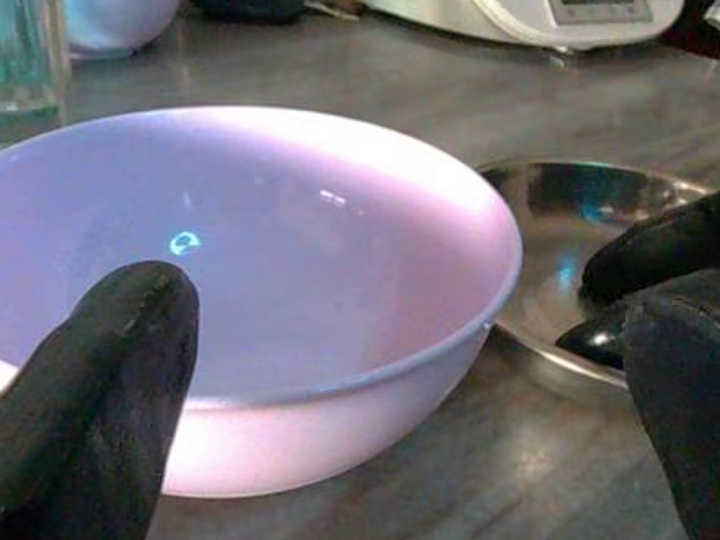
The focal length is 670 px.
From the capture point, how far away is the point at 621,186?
0.930 feet

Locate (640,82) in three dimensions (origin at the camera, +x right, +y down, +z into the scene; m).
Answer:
(0.218, -0.146, 0.513)

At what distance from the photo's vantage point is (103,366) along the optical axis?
69 mm

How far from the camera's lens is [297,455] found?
129 mm

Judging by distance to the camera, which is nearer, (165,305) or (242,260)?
(165,305)

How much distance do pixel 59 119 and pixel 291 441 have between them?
24.0 centimetres

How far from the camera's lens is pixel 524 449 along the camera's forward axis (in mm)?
180

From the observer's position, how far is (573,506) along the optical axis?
165 millimetres

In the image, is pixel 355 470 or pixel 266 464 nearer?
pixel 266 464

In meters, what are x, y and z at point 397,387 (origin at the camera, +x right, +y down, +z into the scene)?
(0.007, 0.022, 0.124)

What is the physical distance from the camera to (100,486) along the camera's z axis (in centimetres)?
6.6

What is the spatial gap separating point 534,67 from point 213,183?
0.37 m

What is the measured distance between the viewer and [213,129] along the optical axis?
22.1cm

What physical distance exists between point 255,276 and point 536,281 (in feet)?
0.34

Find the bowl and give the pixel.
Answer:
(213, 284)

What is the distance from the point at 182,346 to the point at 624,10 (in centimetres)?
57.9

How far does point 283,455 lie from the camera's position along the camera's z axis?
128 millimetres

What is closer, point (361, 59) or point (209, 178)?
point (209, 178)
